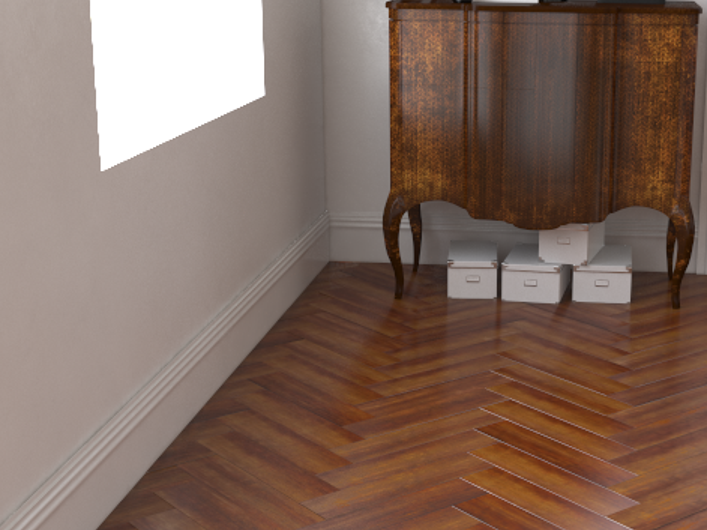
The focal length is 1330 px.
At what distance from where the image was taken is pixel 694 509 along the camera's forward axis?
3.45 m

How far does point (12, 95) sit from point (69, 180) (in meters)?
0.36

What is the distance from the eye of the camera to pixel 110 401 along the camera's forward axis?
11.7 ft

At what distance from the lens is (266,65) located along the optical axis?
16.5 ft

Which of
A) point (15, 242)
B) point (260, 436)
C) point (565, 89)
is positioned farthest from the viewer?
point (565, 89)

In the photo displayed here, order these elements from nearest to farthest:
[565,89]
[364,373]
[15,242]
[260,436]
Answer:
1. [15,242]
2. [260,436]
3. [364,373]
4. [565,89]

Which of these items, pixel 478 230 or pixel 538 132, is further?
pixel 478 230

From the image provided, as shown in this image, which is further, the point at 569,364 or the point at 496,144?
the point at 496,144

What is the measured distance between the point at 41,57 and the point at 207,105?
1.64 m

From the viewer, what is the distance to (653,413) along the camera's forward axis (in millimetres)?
4159

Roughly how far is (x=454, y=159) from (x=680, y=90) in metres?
0.94

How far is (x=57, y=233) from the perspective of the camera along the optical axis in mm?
3218

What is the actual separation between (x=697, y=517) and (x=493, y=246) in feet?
8.11

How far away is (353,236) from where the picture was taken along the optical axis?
615 centimetres

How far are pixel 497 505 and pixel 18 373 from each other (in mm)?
1281

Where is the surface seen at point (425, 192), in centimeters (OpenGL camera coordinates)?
(29, 29, -538)

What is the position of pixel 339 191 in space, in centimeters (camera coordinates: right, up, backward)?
(-6, 33, -612)

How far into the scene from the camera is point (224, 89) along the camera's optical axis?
505cm

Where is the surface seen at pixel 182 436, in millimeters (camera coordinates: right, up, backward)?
(-510, -516, -4081)

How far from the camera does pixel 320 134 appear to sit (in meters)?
6.00

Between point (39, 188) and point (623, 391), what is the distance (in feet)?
6.95

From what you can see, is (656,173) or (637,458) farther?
(656,173)

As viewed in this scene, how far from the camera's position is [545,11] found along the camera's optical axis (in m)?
5.05
